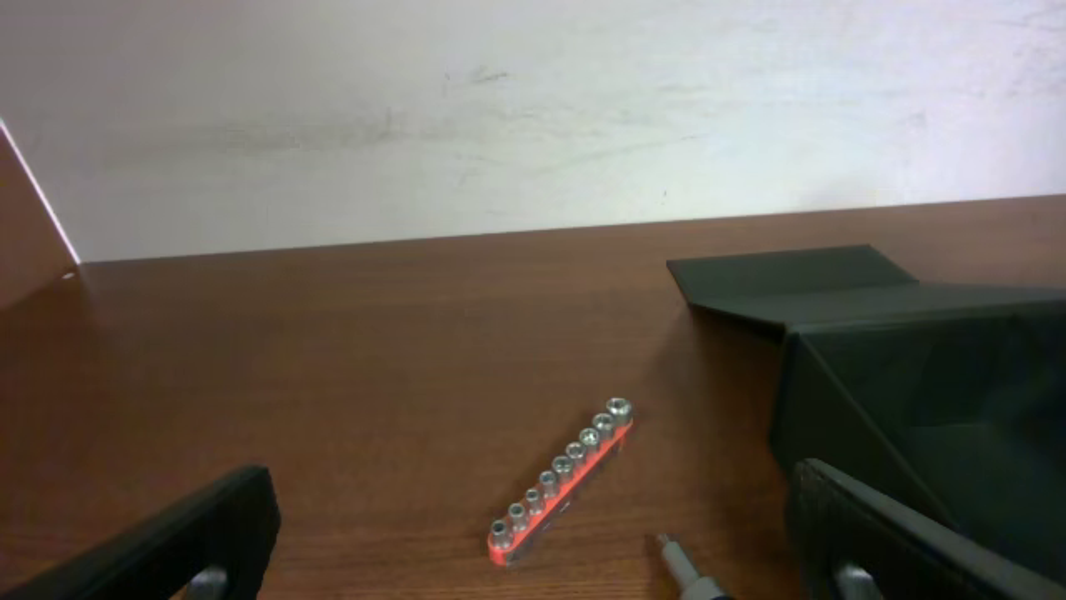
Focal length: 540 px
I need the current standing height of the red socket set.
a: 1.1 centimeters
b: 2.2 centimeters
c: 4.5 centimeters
b

